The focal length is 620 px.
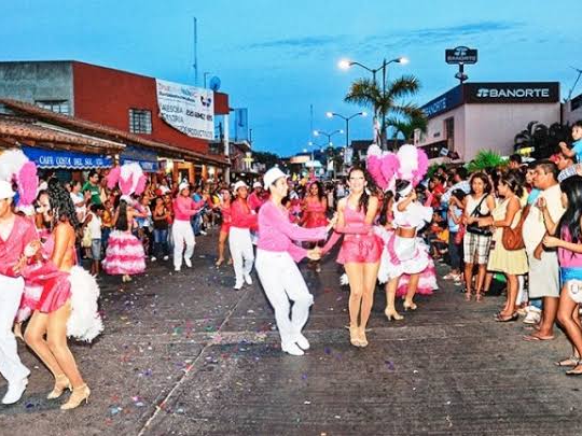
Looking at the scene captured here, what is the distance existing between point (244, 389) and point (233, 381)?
224 millimetres

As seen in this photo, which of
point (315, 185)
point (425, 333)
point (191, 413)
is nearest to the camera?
point (191, 413)

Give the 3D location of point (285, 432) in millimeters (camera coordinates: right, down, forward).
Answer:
(-42, 1487, 4306)

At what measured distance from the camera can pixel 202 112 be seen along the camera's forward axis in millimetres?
36820

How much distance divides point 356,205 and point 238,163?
166 ft

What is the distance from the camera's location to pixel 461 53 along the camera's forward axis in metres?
52.4

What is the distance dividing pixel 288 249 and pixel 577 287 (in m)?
2.62

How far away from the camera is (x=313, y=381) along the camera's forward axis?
5371mm

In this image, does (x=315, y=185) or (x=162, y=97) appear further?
(x=162, y=97)

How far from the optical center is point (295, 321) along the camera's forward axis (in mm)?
6304

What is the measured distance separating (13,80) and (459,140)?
90.6ft

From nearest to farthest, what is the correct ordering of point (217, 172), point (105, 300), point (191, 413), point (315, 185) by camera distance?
point (191, 413) → point (105, 300) → point (315, 185) → point (217, 172)

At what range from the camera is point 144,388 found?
526cm

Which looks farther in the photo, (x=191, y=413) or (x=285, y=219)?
(x=285, y=219)

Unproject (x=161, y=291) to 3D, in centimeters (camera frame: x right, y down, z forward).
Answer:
(-218, 123, 1032)

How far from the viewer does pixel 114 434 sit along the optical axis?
429 centimetres

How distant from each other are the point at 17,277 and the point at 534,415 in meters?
4.04

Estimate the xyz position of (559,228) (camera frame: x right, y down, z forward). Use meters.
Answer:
(2.37, 0.10, 5.58)

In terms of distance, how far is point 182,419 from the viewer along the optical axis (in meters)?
4.57

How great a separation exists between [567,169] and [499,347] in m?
2.64

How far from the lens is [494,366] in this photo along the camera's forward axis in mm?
5714

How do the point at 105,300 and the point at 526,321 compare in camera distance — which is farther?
the point at 105,300

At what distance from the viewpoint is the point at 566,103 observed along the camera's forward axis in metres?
38.0
